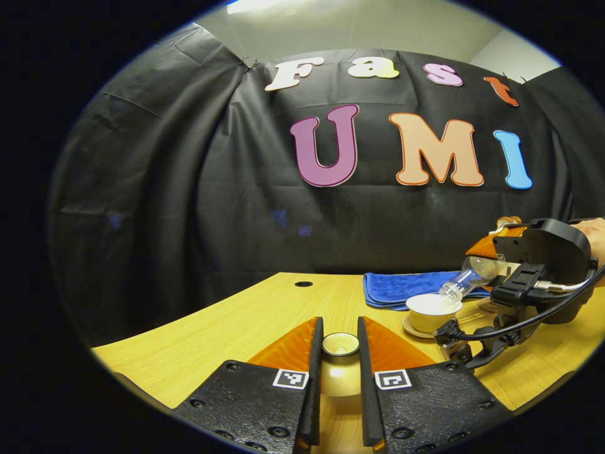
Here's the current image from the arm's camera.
Prompt: So how far away from us is the light wooden table @ <253, 315> in this picture in cm? Roughly is fine.
Response: 34 centimetres.

Prompt: Estimate the camera's range to the point at <373, 234>. Answer in cm. Roughly is fine.
Response: 65 centimetres.

Prompt: How far is the folded blue cloth @ <399, 289> from me, looking through this camera in cm? Roughly is fine.
Response: 40 centimetres.

Prompt: How far off is the point at <373, 234> from the light wooden table @ <253, 315> in cm? Roughly is fine.
Response: 48 centimetres.

Prompt: The folded blue cloth @ <399, 289> to the point at <298, 208>, how far in cm? Roughly is fine.
Response: 46 centimetres.

Prompt: Please determine how far apart the point at <488, 110> and the point at <326, 122> are. Answer in cm. Roughly is fine.
Response: 75 centimetres.

Prompt: Depth reading at the point at <496, 145> in cm? Roughly is fine.
Response: 46 centimetres.

Prompt: Any idea how far the point at <363, 250> is from the point at <178, 239> in cm? Roughly is fine.
Response: 61 centimetres.

